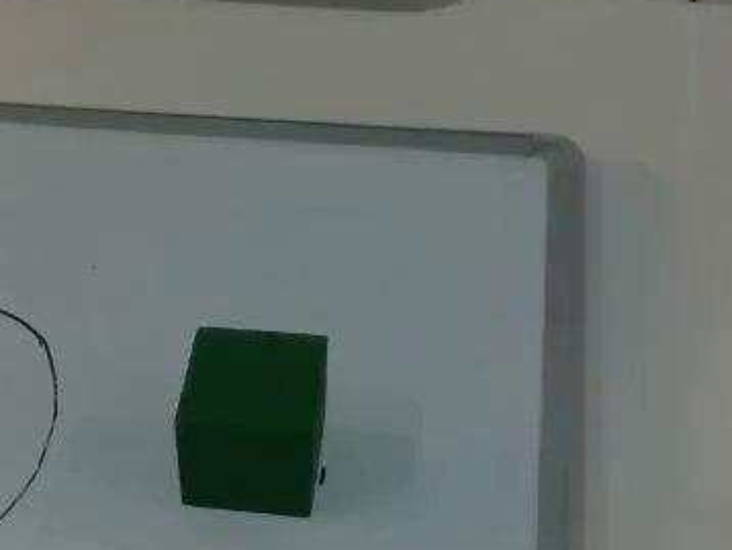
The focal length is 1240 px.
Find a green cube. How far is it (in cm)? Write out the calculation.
Location: (250, 422)
Edge pixels: (241, 511), (259, 332)
Apparent size = √((259 - 241)² + (511 - 332)²) = 180 px
Physical size ≈ 6.6 cm
Depth = focal length · physical size / apparent size = 1240 · 6.6 / 180 = 45.5 cm
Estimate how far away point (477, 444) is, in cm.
48.1
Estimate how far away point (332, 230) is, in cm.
56.8
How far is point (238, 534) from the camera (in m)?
0.46
